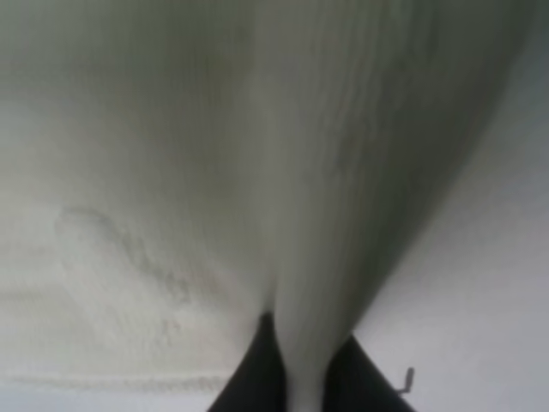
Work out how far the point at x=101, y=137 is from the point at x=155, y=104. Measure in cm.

It's about 1.3 centimetres.

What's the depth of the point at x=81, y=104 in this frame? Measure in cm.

That's 9.3 centimetres.

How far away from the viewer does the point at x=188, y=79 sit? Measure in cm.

I'd say 9.0 centimetres.

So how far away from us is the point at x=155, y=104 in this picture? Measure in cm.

That's 9.3 centimetres.

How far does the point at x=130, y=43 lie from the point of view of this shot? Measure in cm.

Close to 8.6 centimetres.

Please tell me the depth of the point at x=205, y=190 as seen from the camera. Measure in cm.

Around 10.5 centimetres.

